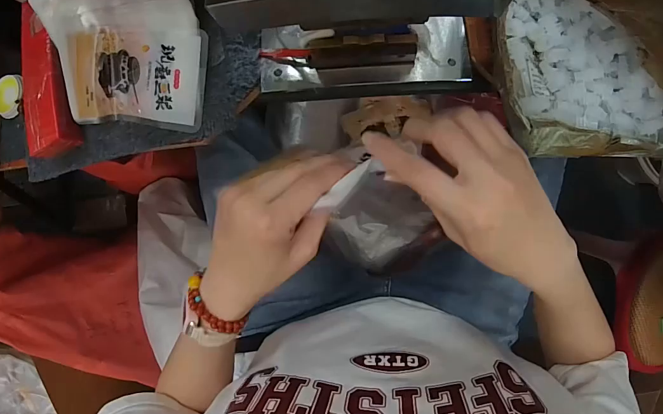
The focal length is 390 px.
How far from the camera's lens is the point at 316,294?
0.539 meters

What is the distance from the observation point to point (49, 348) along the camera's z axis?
1.528 feet

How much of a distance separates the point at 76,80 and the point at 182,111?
5.41 inches

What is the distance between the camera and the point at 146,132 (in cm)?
39.7

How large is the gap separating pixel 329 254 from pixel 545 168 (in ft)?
1.132

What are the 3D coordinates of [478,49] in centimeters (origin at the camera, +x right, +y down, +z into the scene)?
(15.5, -16.3, 36.6)

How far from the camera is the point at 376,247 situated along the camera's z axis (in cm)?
56.4

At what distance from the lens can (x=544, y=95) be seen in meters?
0.338

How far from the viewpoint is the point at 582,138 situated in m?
0.313

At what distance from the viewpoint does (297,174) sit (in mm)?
260

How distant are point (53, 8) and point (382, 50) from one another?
377mm

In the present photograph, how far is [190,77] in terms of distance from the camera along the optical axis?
14.58 inches

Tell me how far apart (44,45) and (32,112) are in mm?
85

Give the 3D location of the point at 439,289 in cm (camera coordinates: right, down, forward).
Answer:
(15.0, 11.7, 52.5)

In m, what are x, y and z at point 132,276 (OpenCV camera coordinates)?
(-0.465, 0.170, 0.827)

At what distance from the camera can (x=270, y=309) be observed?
51.7cm

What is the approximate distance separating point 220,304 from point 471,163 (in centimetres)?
20.1

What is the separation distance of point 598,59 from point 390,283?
1.301ft
